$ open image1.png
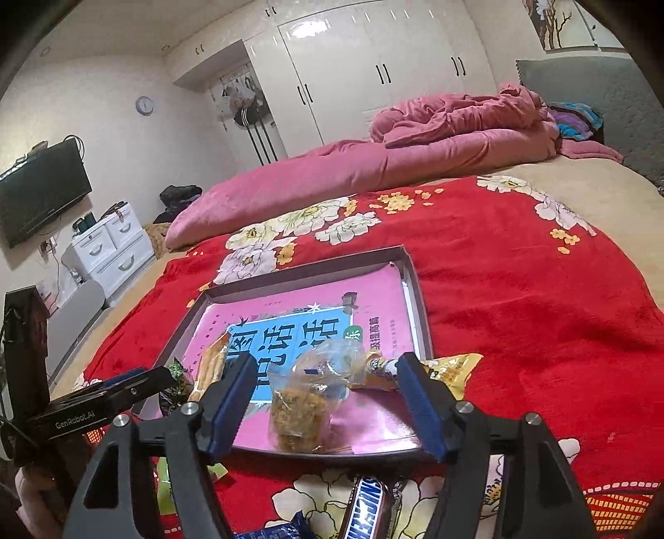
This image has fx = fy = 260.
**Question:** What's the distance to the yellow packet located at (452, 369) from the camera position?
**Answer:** Roughly 11.6cm.

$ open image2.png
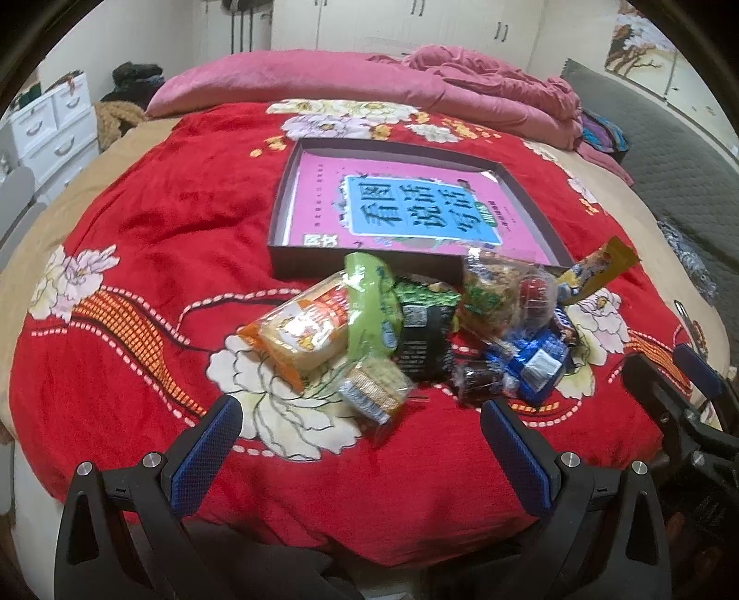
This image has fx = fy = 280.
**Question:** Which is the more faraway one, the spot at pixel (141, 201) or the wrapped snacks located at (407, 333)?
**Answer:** The spot at pixel (141, 201).

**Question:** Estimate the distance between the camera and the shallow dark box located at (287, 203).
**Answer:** Roughly 27.0cm.

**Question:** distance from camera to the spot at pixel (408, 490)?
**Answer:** Roughly 14.3cm.

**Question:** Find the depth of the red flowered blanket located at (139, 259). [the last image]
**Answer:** Roughly 21.1cm.

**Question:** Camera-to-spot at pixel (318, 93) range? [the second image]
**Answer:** Roughly 50.0cm.

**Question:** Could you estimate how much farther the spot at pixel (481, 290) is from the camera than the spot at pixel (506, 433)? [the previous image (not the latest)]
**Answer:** Roughly 15.7cm.

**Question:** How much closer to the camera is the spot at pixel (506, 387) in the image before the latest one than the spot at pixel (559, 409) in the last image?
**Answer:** 3.1cm.

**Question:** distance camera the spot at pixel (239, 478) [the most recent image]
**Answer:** Roughly 13.2cm.

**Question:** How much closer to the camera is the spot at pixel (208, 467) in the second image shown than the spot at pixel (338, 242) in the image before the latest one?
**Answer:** 30.5cm.

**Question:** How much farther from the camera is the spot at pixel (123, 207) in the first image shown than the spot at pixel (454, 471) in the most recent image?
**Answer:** 106.3cm.

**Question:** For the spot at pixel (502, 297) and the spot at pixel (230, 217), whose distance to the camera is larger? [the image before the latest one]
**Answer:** The spot at pixel (230, 217).

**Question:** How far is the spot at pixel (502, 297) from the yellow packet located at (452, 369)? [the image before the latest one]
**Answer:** Roughly 13.3cm.

